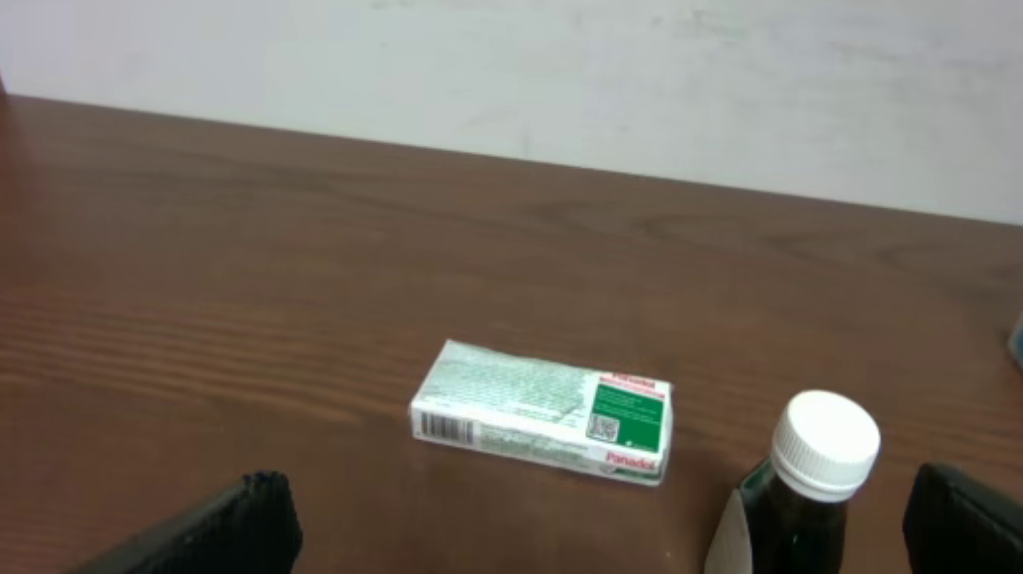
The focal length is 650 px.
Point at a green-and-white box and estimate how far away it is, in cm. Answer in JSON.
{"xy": [535, 410], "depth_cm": 30.3}
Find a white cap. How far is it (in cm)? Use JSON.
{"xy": [826, 446], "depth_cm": 19.3}
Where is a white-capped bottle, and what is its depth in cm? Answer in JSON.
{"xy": [772, 561], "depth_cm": 21.0}
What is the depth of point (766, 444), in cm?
34.2
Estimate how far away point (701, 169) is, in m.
0.619
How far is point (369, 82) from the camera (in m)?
0.593
